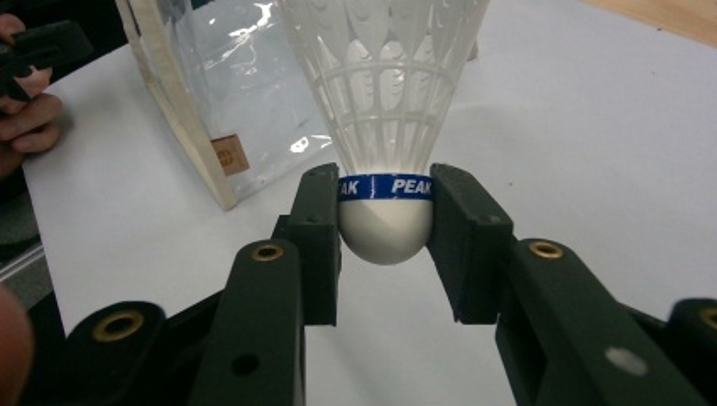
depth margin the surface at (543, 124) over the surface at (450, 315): 0.063 m.
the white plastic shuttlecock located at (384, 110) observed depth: 0.099 m.
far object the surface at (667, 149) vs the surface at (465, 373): The surface at (667, 149).
